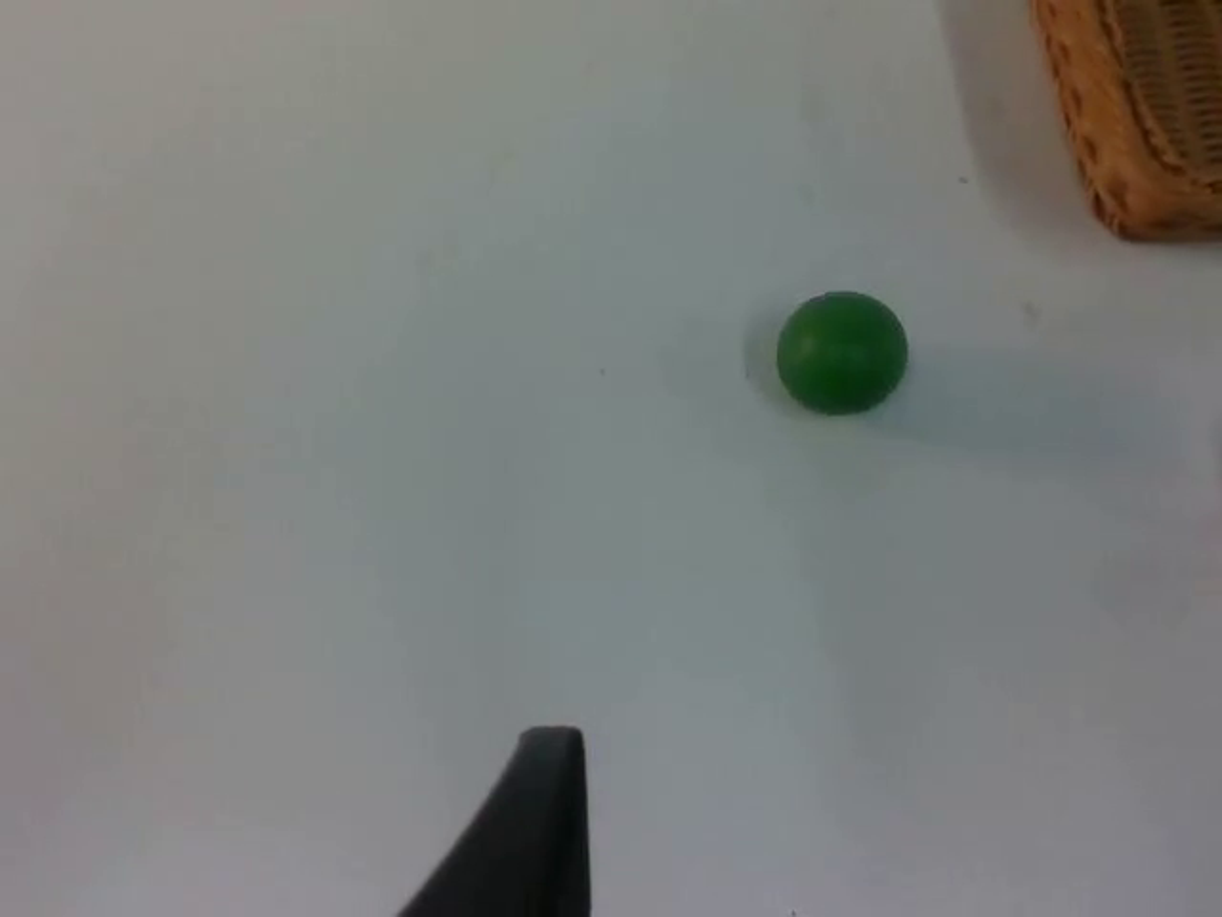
The ball at pixel (841, 352) sits, compared with the basket at pixel (1144, 115), to the left in the photo.
The vertical direction in the picture that takes the basket at pixel (1144, 115) to the ball at pixel (841, 352) is down.
